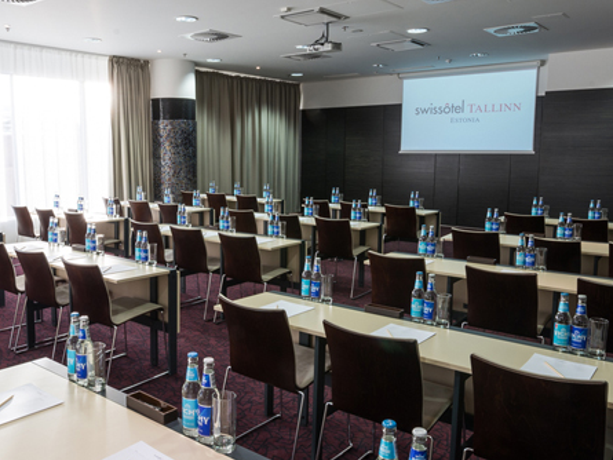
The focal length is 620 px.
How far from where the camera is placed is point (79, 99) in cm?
984

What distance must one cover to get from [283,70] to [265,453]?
10235mm

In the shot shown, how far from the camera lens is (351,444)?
11.1ft

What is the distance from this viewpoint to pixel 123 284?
4.60 meters

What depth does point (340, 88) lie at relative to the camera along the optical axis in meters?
14.1

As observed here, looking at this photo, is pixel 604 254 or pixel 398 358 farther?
pixel 604 254

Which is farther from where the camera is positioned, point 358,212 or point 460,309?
point 358,212

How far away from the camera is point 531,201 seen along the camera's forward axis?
1146cm

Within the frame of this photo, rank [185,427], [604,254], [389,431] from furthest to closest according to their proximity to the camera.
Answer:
[604,254] → [185,427] → [389,431]

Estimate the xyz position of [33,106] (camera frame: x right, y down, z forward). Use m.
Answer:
(-4.17, -1.87, 9.24)

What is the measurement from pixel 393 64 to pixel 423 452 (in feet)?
35.4

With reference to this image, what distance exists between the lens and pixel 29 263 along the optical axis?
4308 millimetres

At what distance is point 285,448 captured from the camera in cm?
331

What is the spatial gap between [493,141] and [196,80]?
5.63m

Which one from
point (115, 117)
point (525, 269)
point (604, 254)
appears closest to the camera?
point (525, 269)

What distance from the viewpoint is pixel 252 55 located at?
33.8ft

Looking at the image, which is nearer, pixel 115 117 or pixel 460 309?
pixel 460 309

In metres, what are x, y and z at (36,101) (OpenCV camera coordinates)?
(-4.14, -1.96, 9.27)

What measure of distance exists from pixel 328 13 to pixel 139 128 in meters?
4.97

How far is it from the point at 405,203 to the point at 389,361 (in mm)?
10902

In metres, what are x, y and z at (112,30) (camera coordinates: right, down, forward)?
(-2.55, -2.58, 8.03)

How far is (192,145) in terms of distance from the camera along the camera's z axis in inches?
436

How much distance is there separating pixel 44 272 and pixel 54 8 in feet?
12.4
